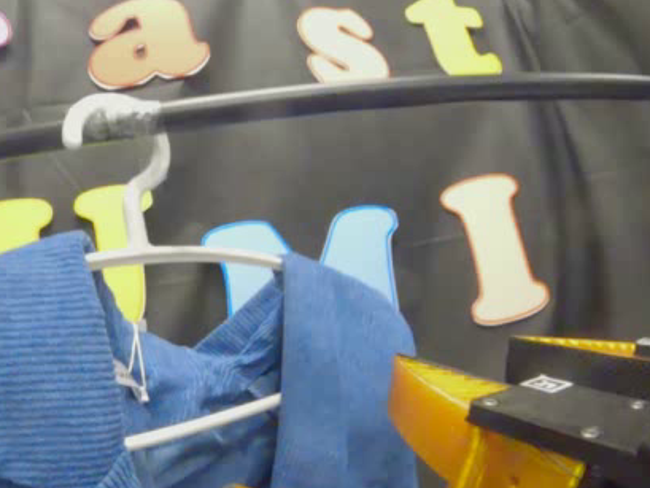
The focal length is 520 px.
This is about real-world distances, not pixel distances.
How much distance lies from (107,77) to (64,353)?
0.88 m

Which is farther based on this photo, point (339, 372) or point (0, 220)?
point (0, 220)

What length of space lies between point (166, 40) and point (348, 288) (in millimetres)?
854

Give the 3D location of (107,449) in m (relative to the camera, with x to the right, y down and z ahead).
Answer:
(-0.072, 0.086, 0.159)

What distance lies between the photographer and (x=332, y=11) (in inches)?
39.55

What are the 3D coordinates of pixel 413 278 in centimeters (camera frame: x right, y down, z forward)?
(15.7, 6.4, 86.8)

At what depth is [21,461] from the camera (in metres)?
0.14

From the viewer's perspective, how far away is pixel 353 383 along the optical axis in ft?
0.93

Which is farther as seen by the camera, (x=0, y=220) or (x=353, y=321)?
(x=0, y=220)

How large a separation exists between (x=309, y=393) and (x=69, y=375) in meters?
0.14

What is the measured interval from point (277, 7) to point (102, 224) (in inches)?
26.26

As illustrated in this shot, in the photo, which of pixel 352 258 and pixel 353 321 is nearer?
pixel 353 321

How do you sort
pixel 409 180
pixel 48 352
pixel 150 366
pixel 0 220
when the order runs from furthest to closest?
pixel 409 180
pixel 0 220
pixel 150 366
pixel 48 352

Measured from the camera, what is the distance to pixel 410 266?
875mm

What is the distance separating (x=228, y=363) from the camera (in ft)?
0.96

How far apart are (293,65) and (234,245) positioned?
43.1 centimetres

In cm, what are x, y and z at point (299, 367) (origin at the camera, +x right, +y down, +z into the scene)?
(-1.0, 7.4, 26.9)

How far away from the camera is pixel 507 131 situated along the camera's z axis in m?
0.93

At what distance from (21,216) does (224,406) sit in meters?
0.64

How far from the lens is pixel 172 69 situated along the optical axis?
910 mm

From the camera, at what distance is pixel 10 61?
0.81 m

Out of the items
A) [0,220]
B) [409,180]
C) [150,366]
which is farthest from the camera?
[409,180]

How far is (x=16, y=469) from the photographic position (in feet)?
0.45
